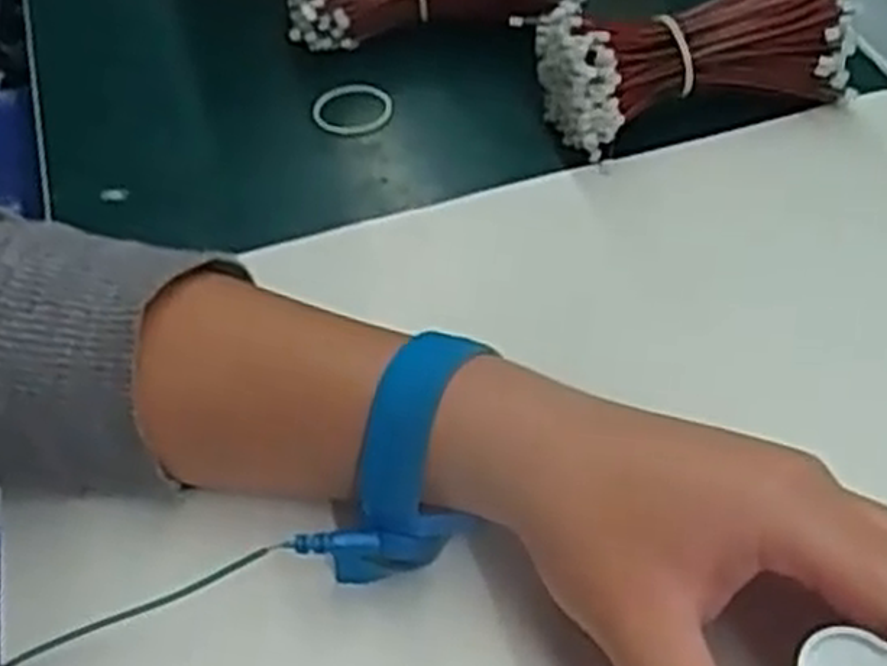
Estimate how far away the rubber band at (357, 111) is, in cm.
48.5
